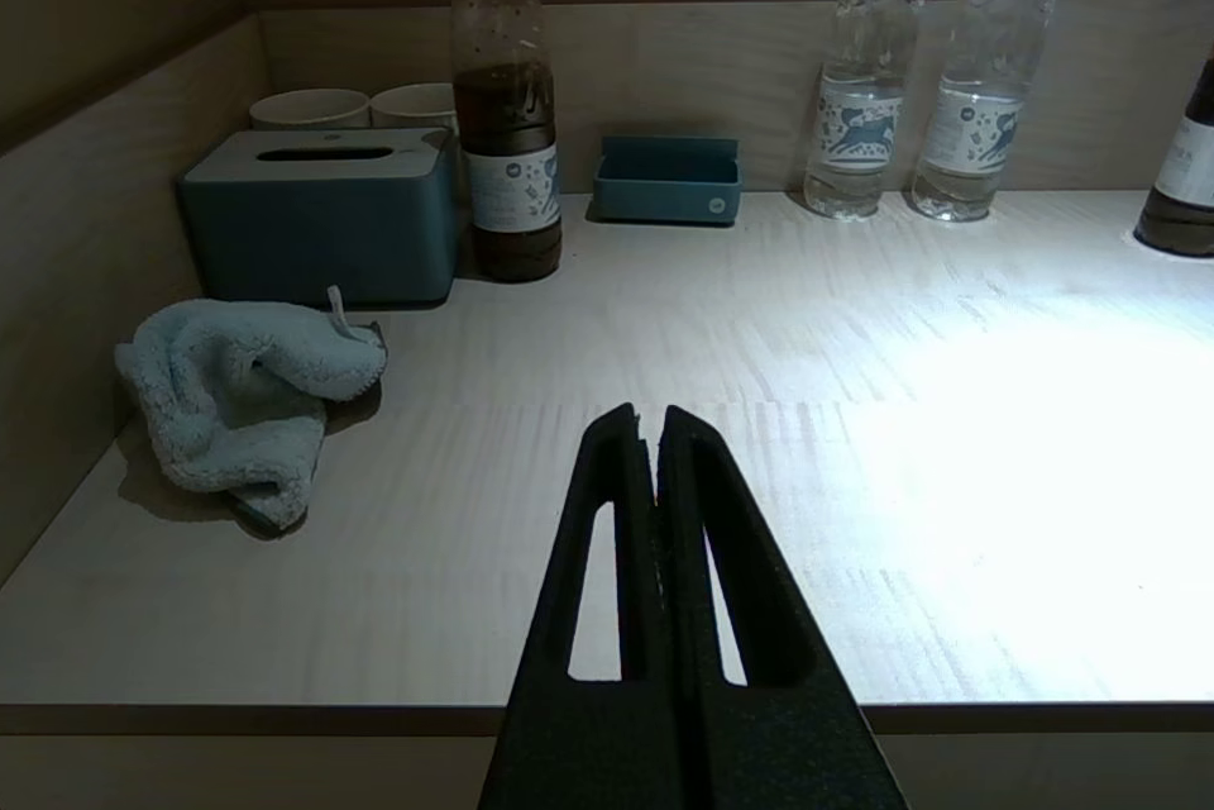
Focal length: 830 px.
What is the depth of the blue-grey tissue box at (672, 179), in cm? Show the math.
Physical span ~ 11.7 cm
Opposite edges: (596, 177), (741, 182)
Span in pixels = sqrt((741 - 596)**2 + (182 - 177)**2) = 145 px
Depth = focal length * physical span / span in pixels = 830 * 11.7 / 145 = 67.0 cm
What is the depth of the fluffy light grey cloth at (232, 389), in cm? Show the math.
Physical span ~ 10.6 cm
Opposite edges: (179, 486), (281, 302)
Span in pixels = sqrt((281 - 179)**2 + (486 - 302)**2) = 210 px
Depth = focal length * physical span / span in pixels = 830 * 10.6 / 210 = 41.9 cm
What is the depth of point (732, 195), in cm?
63.4
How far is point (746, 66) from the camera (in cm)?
64.5
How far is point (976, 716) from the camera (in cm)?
31.3
